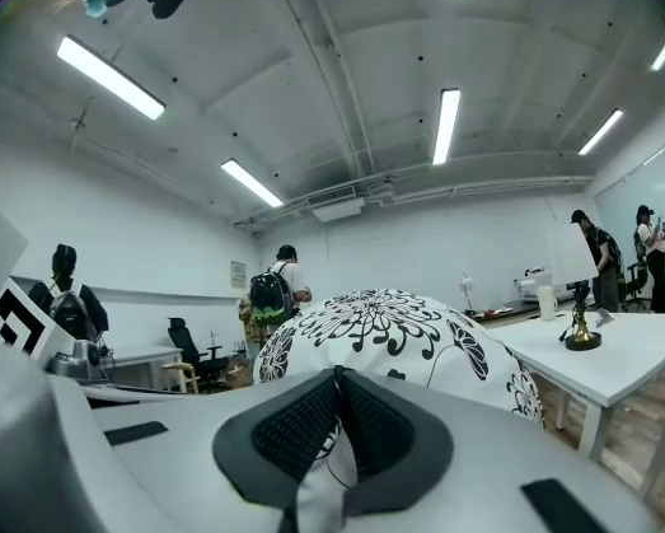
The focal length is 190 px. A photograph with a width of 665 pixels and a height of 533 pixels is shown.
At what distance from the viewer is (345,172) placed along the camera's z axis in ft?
10.725

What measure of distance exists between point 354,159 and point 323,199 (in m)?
0.834

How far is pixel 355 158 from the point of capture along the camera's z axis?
9.075 ft

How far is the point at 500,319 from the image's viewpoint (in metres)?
1.156

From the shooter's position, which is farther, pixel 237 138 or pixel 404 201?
pixel 404 201

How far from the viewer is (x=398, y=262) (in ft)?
11.364

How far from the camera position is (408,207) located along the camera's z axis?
354.3 cm

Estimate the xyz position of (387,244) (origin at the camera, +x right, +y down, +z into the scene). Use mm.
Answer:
(1052, -419, 3570)

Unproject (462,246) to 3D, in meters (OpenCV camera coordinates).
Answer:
(2.417, -0.387, 3.122)

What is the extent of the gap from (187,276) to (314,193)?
245.6 centimetres

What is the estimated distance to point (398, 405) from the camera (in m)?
0.082

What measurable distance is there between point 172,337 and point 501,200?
596.6 cm

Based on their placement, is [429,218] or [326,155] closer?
[326,155]

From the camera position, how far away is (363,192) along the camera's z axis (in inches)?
129.85

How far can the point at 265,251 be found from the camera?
436.9 centimetres

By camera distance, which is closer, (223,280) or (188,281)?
(188,281)

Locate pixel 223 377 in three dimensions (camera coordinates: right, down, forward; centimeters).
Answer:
(-170.6, 170.3, 249.5)

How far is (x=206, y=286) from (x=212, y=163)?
1.999 metres

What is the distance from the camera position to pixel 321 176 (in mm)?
3292

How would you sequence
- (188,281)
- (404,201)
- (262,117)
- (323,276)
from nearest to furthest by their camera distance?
(262,117), (188,281), (404,201), (323,276)

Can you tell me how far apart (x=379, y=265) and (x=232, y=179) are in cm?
304.5

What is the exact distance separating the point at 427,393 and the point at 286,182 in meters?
3.677

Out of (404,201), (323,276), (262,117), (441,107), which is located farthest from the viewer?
(323,276)
